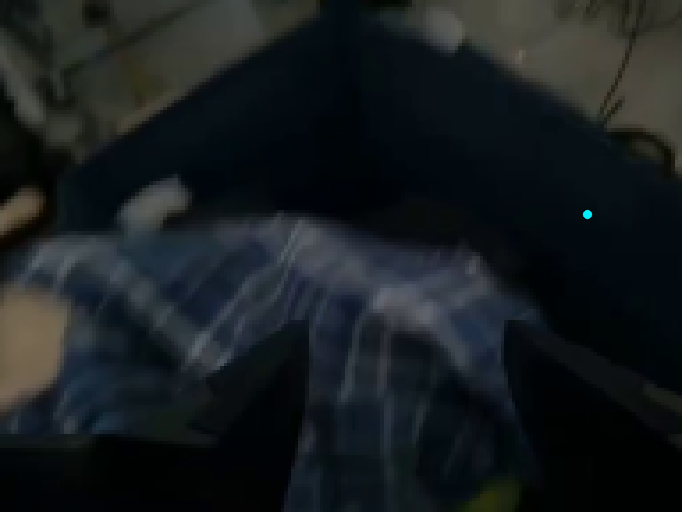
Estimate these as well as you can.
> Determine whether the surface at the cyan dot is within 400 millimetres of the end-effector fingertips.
Yes
